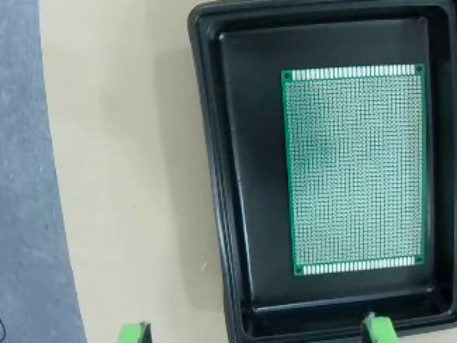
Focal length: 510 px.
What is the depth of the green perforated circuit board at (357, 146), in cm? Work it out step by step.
True span ≈ 11.9 cm
Endpoints: (352, 66), (365, 269)
Apparent span = sqrt((365 - 352)^2 + (269 - 66)^2) = 203 px
Depth = focal length * true span / apparent span = 510 * 11.9 / 203 = 29.9 cm
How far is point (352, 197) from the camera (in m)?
0.286
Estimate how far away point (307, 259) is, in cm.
29.5
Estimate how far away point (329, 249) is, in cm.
29.4
